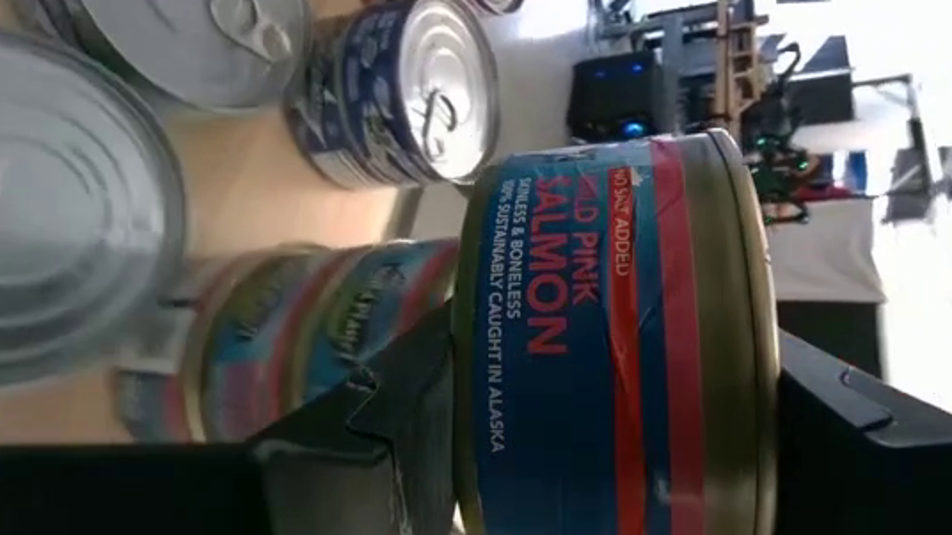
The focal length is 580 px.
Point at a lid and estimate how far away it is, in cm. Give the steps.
Position in the image: (79, 194)
Opposite edges: (79, 59), (79, 363)
Apparent size = 363 - 59 = 304 px
True size ≈ 7.8 cm
Distance from the camera = focal length × true size / apparent size = 580 × 7.8 / 304 = 14.9 cm
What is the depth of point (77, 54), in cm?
15.0
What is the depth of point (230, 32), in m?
0.190
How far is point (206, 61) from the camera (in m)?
0.182
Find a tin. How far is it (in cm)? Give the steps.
Position in the image: (620, 459)
Opposite edges: (455, 340), (775, 340)
Apparent size = 775 - 455 = 320 px
True size ≈ 4.4 cm
Distance from the camera = focal length × true size / apparent size = 580 × 4.4 / 320 = 8.0 cm
